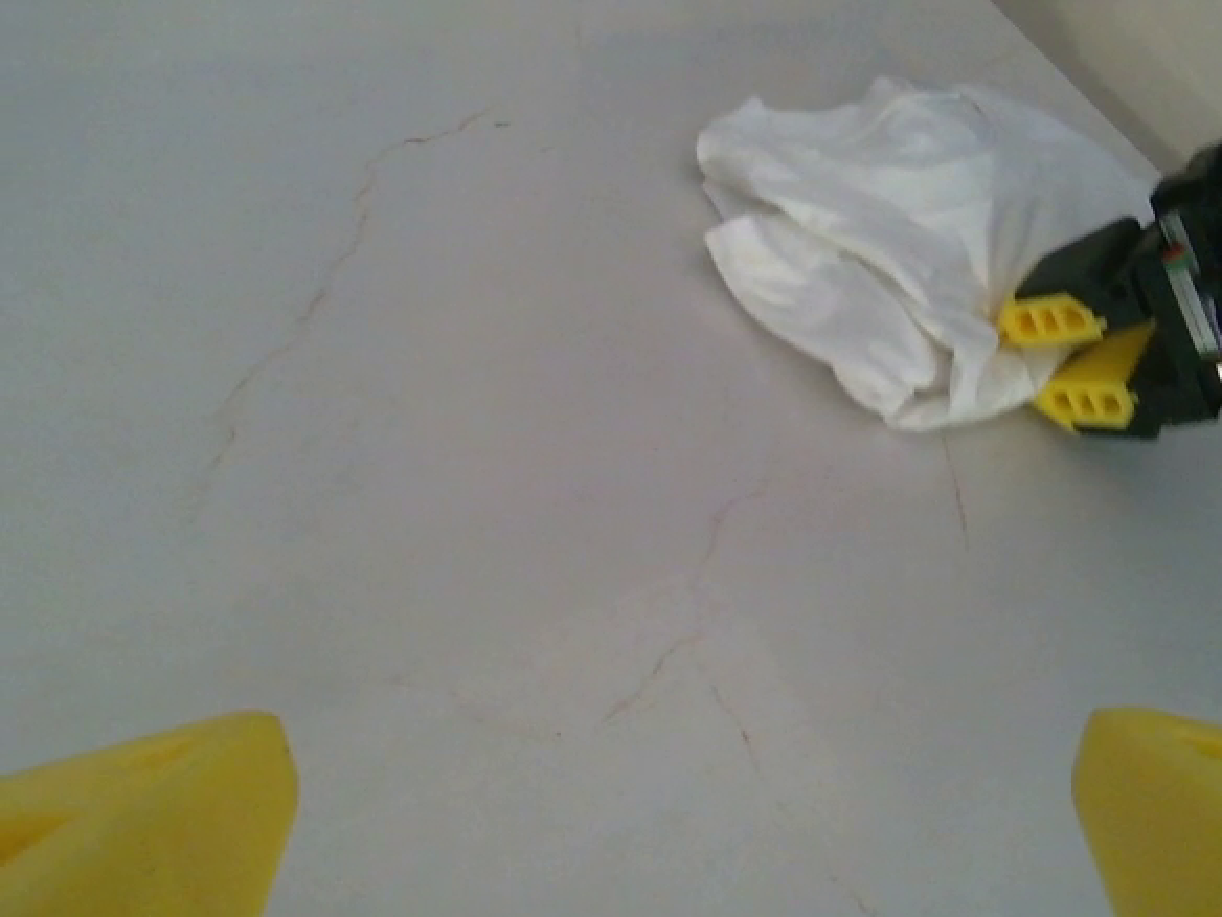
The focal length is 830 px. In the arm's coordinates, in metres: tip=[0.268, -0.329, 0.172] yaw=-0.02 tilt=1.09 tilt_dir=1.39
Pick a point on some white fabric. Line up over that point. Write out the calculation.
White fabric: pixel (890, 216)
Going straight down, the gripper lands at: (511, 903)
Error right in the image ≈ 0.129 m
Error up in the image ≈ 0.261 m
Image right, in the arm's axes = (cos(yaw), sin(yaw)) = (cos(-0.02), sin(-0.02)) = (1.000, -0.020)
Image up, in the arm's axes = (-sin(yaw), cos(yaw)) = (0.020, 1.000)
Move = error right × image right + error up × image up = 0.129 × (1.000, -0.020) + 0.261 × (0.020, 1.000) = (0.134, 0.258) m
New position = tip + move = (0.268, -0.329) + (0.134, 0.258) = (0.402, -0.071) m
Length of the move = √(0.134² + 0.258²) = 0.291 m
Lined up already (within 0.02 m)? 0.291 ≥ 0.02, so no
